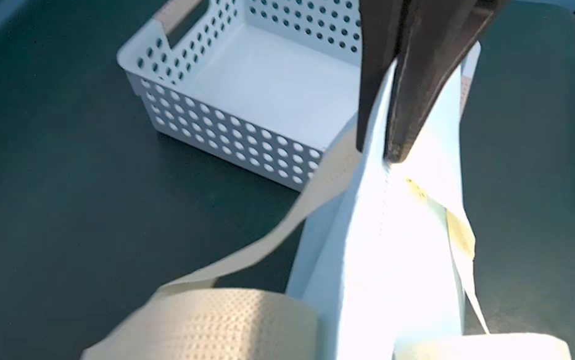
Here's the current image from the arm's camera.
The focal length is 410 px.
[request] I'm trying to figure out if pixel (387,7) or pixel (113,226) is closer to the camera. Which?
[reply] Pixel (387,7)
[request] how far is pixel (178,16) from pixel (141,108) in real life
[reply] 3.7 inches
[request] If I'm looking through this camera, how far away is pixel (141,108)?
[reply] 17.3 inches
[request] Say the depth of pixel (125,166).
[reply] 15.9 inches
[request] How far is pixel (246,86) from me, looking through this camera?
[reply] 18.1 inches
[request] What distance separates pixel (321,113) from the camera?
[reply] 17.4 inches
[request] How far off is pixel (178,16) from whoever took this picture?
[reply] 16.2 inches
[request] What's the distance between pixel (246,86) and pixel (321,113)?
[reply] 3.4 inches
